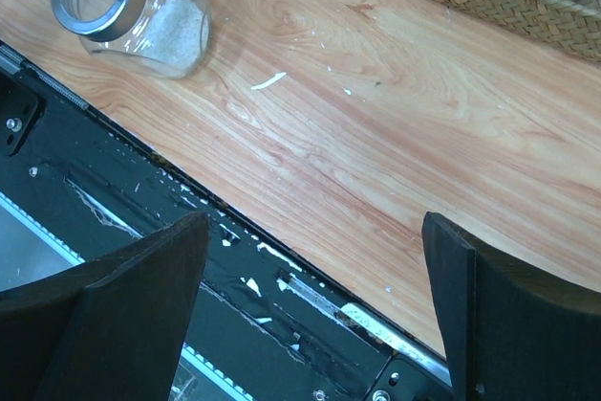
What depth would a depth sensor at the camera report for the silver cap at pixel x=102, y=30, in cm? Reply in plain English. 27.9 cm, roughly.
To grab the silver cap, do I steer left or right? Reply in plain English. left
